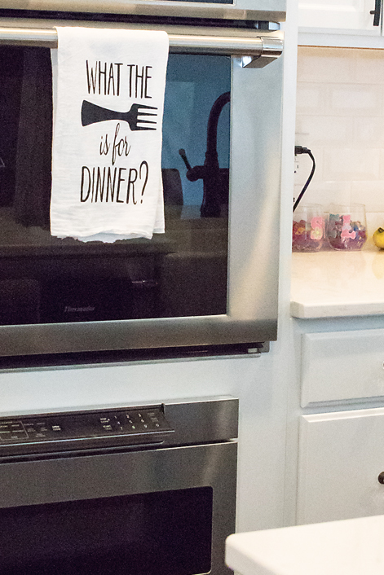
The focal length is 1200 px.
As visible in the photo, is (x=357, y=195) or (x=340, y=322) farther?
(x=357, y=195)

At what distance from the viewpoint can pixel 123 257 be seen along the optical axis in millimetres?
2115

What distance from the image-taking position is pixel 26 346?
205cm

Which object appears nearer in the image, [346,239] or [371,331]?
[371,331]

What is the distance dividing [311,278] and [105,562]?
0.76m

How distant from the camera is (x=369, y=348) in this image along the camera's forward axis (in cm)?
237

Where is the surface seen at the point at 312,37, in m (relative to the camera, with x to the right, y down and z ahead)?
(0.26, -0.55, 2.64)

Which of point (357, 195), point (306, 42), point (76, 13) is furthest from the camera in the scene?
point (357, 195)

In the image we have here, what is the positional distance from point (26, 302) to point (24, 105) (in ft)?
1.11

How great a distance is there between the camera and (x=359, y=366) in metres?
2.37

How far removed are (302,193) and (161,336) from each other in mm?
972

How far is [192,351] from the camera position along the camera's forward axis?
7.31 feet

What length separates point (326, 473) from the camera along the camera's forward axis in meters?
2.36

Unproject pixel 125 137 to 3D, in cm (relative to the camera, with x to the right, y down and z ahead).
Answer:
(-11, -25, 202)

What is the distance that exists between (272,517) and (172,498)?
0.72ft

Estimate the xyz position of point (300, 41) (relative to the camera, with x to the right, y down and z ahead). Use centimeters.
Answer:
(23, -53, 261)

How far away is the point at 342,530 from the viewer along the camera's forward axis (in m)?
1.04

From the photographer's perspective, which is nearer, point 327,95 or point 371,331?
point 371,331

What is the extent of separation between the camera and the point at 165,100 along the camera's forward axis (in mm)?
2084

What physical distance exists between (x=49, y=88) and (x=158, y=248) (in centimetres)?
35

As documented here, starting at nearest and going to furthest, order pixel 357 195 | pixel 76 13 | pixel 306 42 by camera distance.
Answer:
pixel 76 13 → pixel 306 42 → pixel 357 195

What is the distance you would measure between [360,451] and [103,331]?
2.00ft

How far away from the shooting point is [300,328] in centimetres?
232
